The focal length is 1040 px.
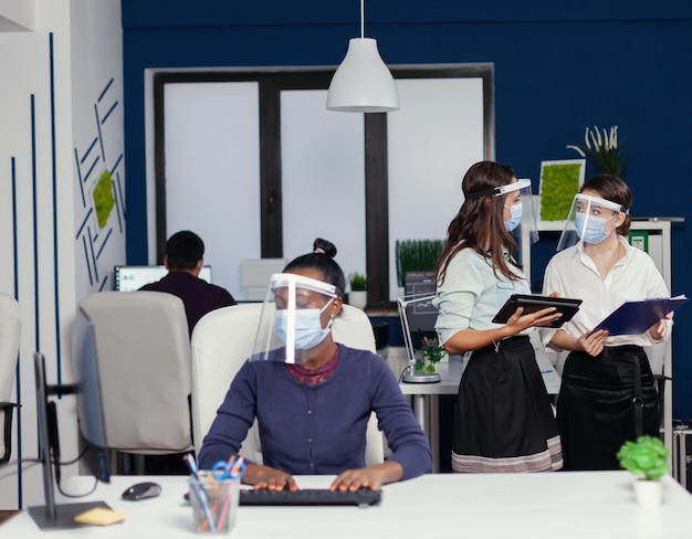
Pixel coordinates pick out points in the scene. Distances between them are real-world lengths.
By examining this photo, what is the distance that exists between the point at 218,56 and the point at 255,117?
403 millimetres

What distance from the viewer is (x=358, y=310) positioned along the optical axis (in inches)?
105

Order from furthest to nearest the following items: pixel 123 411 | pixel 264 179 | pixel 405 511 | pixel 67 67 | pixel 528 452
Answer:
1. pixel 264 179
2. pixel 67 67
3. pixel 123 411
4. pixel 528 452
5. pixel 405 511

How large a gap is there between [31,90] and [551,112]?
8.73 feet

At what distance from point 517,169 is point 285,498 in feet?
12.7

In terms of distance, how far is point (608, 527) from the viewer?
1.83m

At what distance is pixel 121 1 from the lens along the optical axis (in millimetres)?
5668

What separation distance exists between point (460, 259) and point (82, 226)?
2526 mm

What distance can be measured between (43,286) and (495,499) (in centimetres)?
330

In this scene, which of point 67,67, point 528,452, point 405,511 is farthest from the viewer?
point 67,67

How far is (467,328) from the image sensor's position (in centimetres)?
299

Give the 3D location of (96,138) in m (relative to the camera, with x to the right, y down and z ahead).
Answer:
(-1.26, -0.66, 5.23)

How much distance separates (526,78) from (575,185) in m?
0.72

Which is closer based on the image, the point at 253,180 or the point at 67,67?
the point at 67,67

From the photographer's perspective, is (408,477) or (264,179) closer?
(408,477)

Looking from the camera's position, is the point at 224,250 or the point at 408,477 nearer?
the point at 408,477

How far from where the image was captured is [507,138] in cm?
556

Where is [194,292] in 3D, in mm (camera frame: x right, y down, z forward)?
(-626, 93, 4270)

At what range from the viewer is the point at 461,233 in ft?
10.1

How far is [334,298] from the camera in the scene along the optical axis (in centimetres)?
227

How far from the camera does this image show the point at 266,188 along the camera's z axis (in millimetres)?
5824

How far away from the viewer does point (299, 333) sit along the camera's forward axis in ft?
7.41

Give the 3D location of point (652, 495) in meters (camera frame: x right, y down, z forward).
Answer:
(0.57, 0.42, 1.93)
